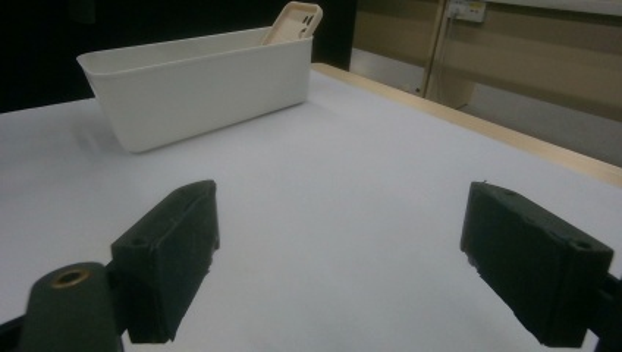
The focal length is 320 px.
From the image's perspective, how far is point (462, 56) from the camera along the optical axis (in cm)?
154.1

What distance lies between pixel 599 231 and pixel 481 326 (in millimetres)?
160

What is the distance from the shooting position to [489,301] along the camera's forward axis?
0.701 ft

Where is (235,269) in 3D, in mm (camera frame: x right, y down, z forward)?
(-55, 69, 235)

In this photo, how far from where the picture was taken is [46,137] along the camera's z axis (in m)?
0.383

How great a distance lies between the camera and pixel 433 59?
1.635 metres

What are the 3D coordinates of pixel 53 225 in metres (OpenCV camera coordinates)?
(-0.217, 0.042, 0.267)

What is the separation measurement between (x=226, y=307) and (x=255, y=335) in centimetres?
2.9

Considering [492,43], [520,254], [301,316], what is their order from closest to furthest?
[520,254], [301,316], [492,43]

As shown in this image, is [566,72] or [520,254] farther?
[566,72]

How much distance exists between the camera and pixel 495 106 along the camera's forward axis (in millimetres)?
2074

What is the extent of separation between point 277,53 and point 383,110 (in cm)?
17.2

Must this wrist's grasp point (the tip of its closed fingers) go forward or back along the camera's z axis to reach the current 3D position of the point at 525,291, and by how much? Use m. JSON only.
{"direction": "back", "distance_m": 0.034}

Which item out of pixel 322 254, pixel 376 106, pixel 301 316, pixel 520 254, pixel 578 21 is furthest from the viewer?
pixel 578 21

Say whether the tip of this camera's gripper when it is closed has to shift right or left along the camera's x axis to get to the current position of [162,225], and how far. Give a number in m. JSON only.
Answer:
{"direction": "left", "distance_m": 0.041}

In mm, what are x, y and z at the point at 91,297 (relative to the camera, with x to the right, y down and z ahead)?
(-37, 20, 53)

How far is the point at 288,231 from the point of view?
26.8 centimetres

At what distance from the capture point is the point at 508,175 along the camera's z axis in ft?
1.106

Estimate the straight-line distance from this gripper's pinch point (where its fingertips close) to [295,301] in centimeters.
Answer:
13.0

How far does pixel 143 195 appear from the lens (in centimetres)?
30.0

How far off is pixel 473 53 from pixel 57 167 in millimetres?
1664

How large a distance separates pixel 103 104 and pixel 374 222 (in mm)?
292

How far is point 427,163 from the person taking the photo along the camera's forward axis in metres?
0.354

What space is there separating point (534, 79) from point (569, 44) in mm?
171

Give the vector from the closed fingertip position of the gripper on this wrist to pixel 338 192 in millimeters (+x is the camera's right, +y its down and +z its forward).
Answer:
(18, 10, 198)

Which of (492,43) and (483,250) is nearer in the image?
(483,250)

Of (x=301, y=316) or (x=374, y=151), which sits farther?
(x=374, y=151)
